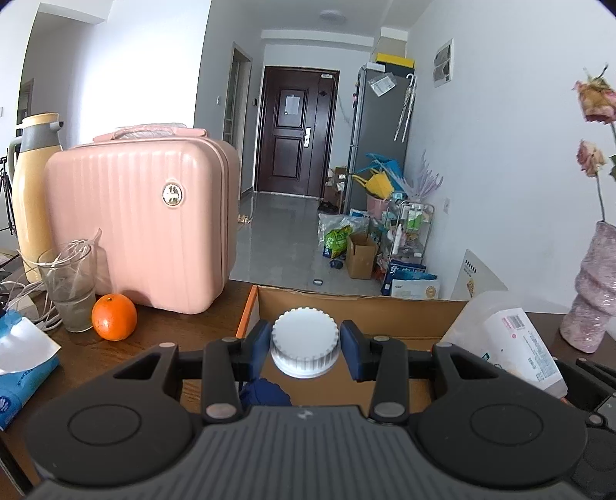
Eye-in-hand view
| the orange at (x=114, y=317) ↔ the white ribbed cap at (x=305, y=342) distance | 27.9 cm |
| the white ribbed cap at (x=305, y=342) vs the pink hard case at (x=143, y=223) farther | The pink hard case |
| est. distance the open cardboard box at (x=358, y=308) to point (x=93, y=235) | 37.5 cm |
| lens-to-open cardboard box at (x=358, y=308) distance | 36.0 cm |
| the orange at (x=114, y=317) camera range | 28.8 cm |
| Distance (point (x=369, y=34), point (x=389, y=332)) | 429.5 cm |
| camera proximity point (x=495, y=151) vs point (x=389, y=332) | Point (x=389, y=332) |
